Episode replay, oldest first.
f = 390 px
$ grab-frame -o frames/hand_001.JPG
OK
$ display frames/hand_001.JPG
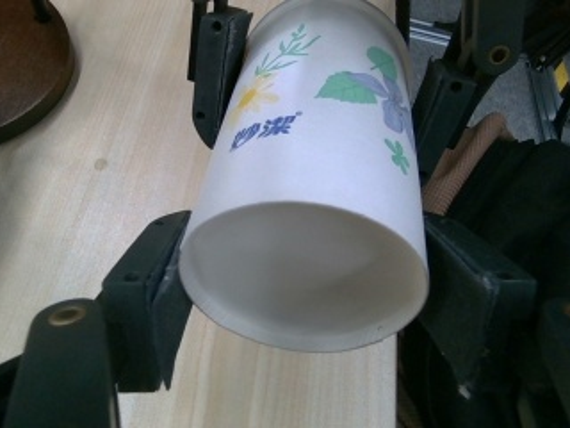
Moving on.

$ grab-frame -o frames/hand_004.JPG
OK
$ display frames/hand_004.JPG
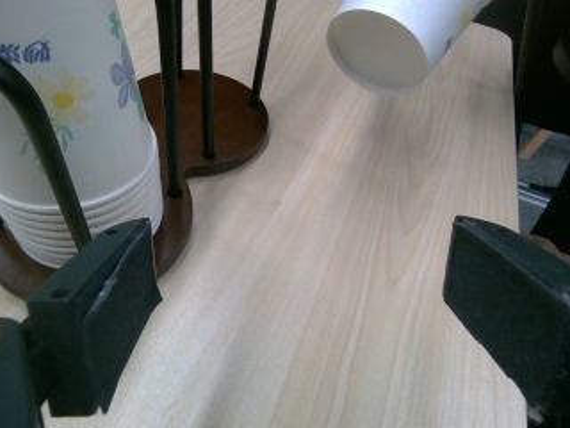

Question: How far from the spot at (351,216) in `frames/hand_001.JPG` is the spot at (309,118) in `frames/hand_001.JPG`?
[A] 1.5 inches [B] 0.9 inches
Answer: B

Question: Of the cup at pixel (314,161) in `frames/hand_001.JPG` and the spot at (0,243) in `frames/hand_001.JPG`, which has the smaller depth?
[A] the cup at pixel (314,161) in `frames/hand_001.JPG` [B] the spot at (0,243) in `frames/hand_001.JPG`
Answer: A

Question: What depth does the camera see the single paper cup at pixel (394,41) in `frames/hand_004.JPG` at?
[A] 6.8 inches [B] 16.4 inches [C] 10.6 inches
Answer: A

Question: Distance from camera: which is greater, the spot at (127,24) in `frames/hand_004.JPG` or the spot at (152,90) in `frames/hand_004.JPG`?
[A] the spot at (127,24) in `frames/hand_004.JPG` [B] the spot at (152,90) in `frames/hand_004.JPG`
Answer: A

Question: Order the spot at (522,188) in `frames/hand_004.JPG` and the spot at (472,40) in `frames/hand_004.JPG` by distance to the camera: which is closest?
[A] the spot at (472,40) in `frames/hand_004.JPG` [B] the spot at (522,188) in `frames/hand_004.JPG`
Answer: A

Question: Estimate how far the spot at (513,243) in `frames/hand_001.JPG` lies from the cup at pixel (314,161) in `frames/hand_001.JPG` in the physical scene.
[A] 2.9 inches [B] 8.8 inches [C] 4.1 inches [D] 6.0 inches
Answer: B

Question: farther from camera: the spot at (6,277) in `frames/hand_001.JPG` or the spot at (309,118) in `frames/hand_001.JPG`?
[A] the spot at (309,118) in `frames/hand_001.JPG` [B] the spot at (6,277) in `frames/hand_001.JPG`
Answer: B

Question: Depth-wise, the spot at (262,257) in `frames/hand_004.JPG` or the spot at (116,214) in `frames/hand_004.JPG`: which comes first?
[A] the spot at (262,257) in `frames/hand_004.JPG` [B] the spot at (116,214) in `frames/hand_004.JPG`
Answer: B

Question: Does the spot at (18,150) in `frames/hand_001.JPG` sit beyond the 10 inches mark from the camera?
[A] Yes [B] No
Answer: B

